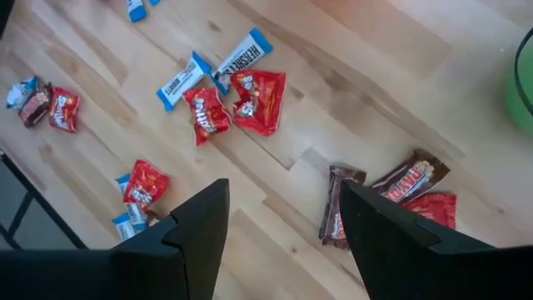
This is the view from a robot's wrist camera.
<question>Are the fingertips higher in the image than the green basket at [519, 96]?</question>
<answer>No.</answer>
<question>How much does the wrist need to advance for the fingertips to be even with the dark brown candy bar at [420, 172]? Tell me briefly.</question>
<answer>0.156 meters forward.</answer>
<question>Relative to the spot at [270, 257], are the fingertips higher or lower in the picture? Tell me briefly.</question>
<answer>The fingertips are higher in the picture.</answer>
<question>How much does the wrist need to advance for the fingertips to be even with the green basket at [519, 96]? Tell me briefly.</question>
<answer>0.137 meters forward.</answer>
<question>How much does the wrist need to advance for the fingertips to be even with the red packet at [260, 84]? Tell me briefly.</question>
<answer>0.240 meters forward.</answer>
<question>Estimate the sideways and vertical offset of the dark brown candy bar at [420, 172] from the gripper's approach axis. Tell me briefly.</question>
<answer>Go 0.150 meters right and 0.065 meters down.</answer>
